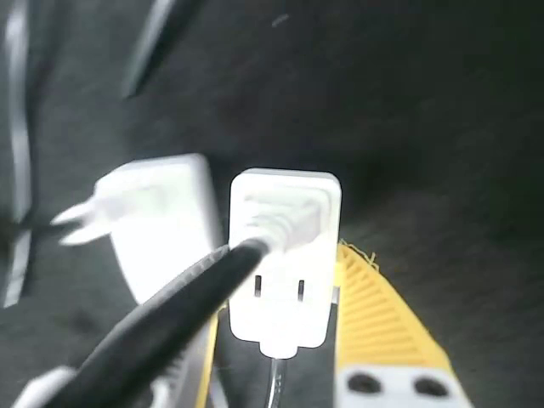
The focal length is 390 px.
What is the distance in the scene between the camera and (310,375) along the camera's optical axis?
163 mm

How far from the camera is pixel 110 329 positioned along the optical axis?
167 millimetres

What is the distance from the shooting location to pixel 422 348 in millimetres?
107

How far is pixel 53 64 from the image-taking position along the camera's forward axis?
13.0 centimetres

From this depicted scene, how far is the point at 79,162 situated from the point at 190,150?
42mm

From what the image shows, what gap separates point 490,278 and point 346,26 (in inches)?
3.96

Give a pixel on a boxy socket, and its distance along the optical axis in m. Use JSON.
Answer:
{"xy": [280, 314], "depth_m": 0.149}

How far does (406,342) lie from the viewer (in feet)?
0.361

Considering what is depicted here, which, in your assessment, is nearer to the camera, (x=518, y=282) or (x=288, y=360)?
(x=518, y=282)

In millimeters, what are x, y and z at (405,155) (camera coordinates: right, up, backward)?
(47, 15, -127)

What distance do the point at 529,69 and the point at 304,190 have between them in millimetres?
77

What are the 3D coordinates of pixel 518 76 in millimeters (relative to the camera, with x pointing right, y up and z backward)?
(77, 37, -116)

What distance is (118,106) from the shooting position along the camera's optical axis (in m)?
0.132

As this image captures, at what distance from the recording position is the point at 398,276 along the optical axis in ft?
0.469

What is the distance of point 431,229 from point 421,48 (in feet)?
0.197

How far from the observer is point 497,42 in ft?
0.372

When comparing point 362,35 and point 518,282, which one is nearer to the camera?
point 362,35

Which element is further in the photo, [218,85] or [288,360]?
[288,360]
